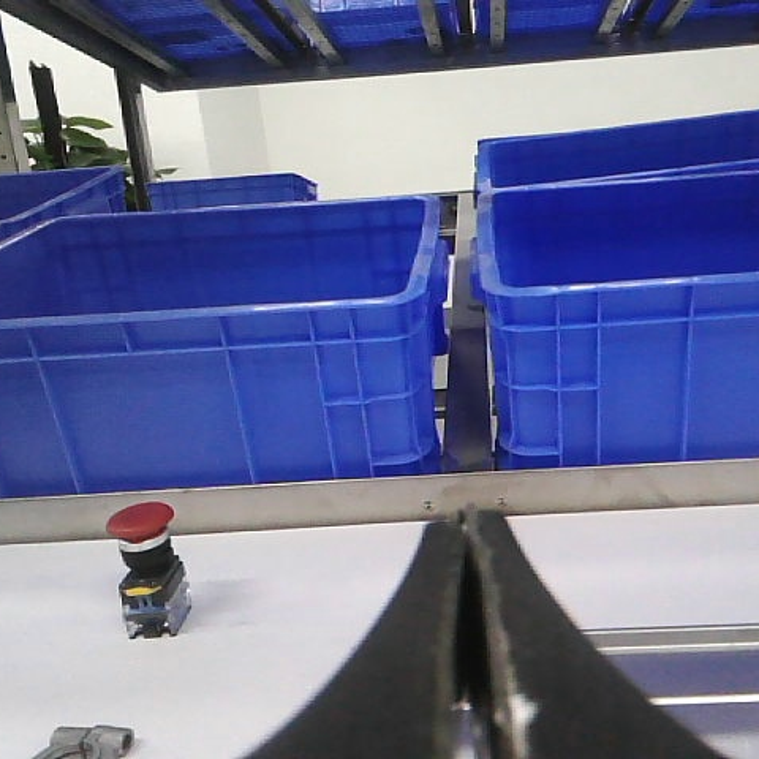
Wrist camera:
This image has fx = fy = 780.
lateral offset of the red-capped push button near (146, 521) from the gripper fingers, in centimetres? Round it. Use signs: + is left.

19

Forward gap along the gripper's pointing direction between gripper tips and the red-capped push button near (146, 521), in centimetres? Round it.

31

